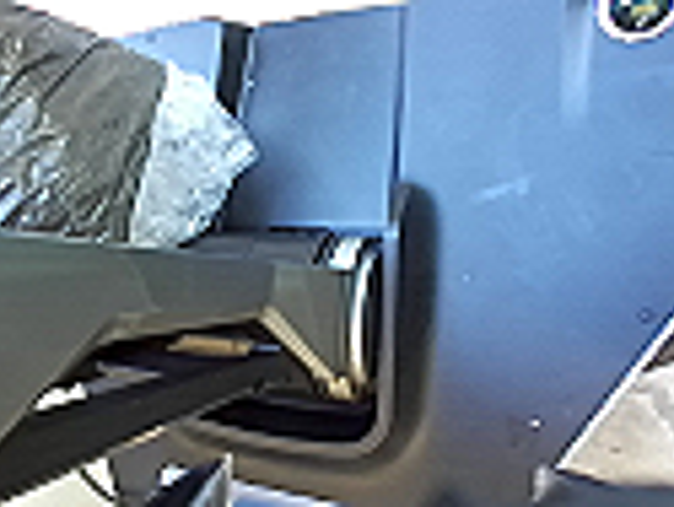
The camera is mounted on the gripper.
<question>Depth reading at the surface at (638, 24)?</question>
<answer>365 mm</answer>
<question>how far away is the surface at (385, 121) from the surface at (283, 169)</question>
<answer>111 mm</answer>
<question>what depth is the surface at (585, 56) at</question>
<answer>380 mm</answer>
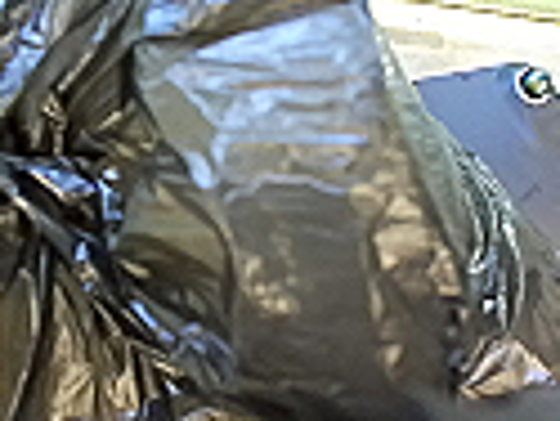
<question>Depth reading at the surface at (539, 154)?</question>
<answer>543 mm</answer>
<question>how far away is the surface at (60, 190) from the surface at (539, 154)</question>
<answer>590 mm</answer>
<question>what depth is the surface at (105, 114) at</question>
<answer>136 mm</answer>
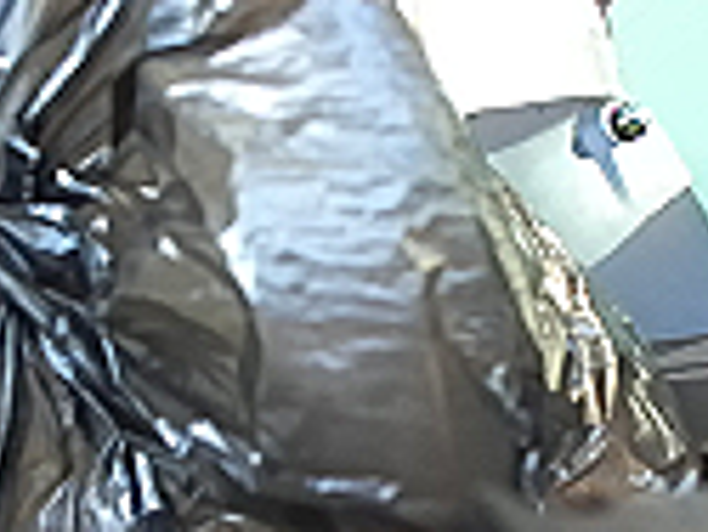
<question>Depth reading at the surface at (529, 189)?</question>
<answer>514 mm</answer>
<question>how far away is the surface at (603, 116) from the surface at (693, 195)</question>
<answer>171 mm</answer>
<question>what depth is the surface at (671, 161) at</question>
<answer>631 mm</answer>
